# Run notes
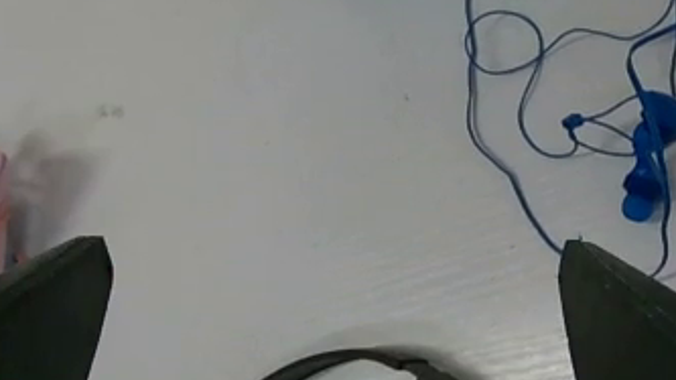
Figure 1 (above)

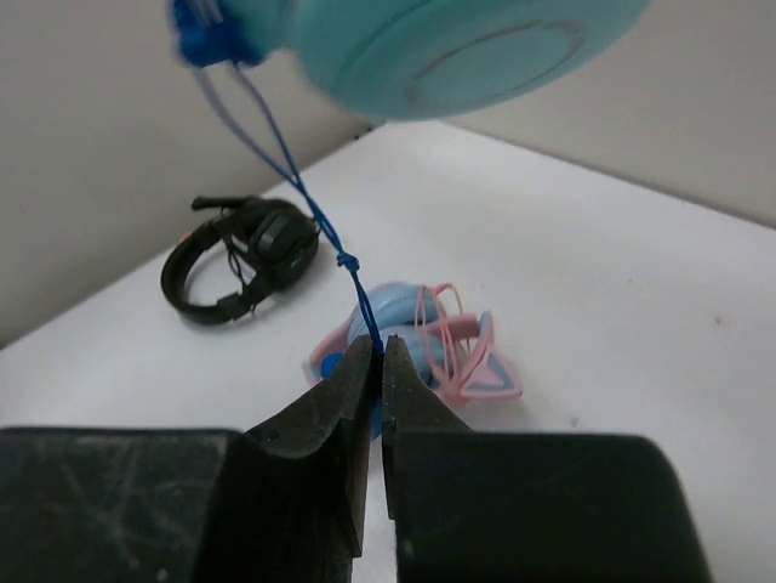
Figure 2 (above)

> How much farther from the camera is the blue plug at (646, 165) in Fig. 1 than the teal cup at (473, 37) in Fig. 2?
22.8 centimeters
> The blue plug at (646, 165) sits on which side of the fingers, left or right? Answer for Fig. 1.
Right
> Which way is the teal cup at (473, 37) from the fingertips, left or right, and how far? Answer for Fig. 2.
1.8 centimeters to the right
